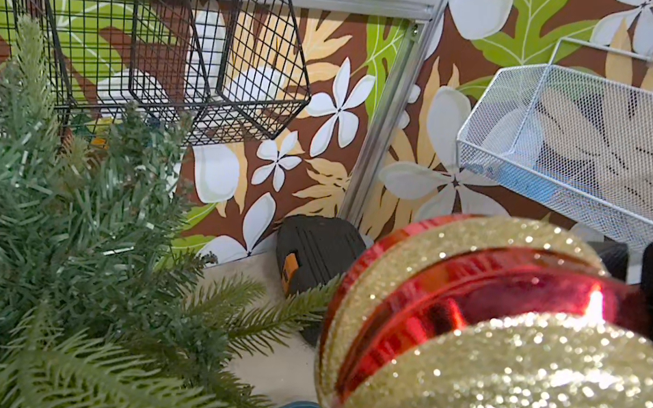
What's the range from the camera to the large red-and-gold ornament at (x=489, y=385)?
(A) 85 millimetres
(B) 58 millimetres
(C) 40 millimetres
A
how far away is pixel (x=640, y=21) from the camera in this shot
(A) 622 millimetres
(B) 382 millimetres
A
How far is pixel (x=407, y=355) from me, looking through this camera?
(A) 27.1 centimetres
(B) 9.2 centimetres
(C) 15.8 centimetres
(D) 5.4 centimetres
B
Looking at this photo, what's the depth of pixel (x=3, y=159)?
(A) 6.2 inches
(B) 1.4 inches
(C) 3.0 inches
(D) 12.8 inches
A
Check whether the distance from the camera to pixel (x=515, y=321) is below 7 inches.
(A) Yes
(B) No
A
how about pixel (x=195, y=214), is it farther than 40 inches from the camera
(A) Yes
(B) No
B
